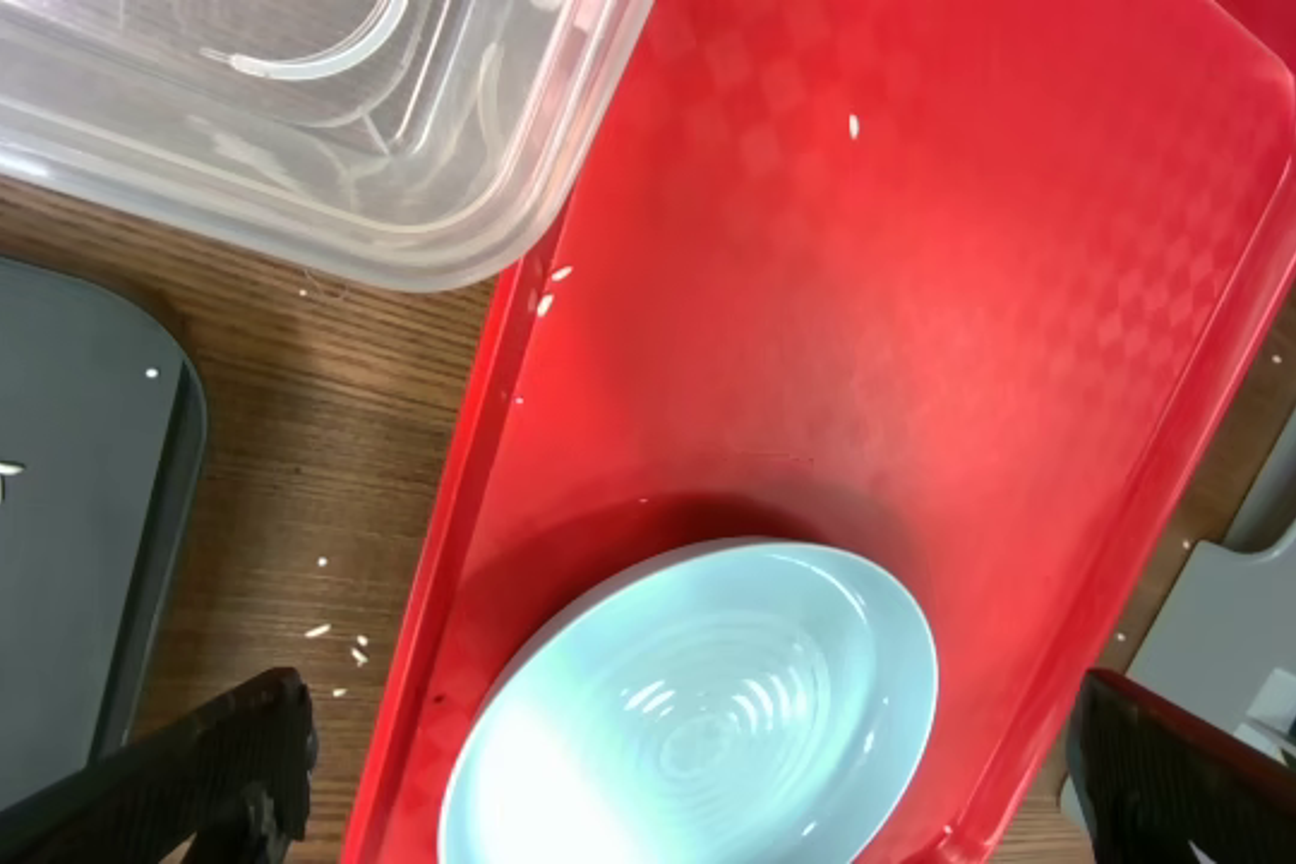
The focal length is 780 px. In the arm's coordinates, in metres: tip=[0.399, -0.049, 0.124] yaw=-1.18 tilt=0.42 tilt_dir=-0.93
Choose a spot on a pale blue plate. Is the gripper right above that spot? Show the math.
Pale blue plate: at (704, 728)
Where the gripper would land: (500, 400)
Offset right in the picture ≈ 0.063 m
Offset up in the picture ≈ -0.133 m
Picture right, in the arm's axes = (cos(yaw), sin(yaw)) = (cos(-1.18), sin(-1.18)) = (0.381, -0.925)
Picture up, in the arm's axes = (-sin(yaw), cos(yaw)) = (0.925, 0.381)
Move = offset right × picture right + offset up × picture up = 0.063 × (0.381, -0.925) + (-0.133) × (0.925, 0.381) = (-0.099, -0.109) m
Target = tip + move = (0.399, -0.049) + (-0.099, -0.109) = (0.300, -0.158) m
Length of the move = √((-0.099)² + (-0.109)²) = 0.147 m
Lined up (within 0.02 m)? 0.147 ≥ 0.02, so no
